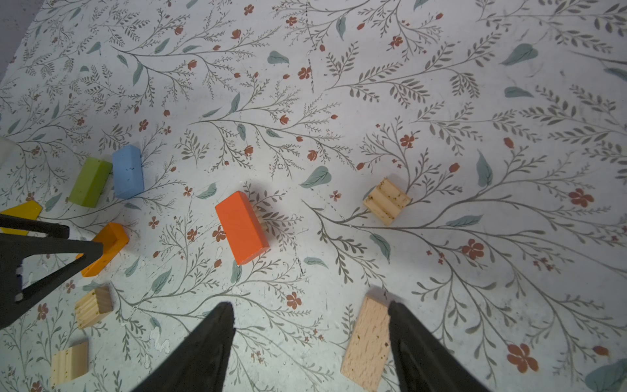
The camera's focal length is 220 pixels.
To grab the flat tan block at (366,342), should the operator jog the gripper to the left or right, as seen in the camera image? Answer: right
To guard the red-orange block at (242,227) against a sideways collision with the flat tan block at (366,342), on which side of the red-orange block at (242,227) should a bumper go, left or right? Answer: right
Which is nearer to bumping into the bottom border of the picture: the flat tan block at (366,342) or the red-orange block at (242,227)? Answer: the flat tan block
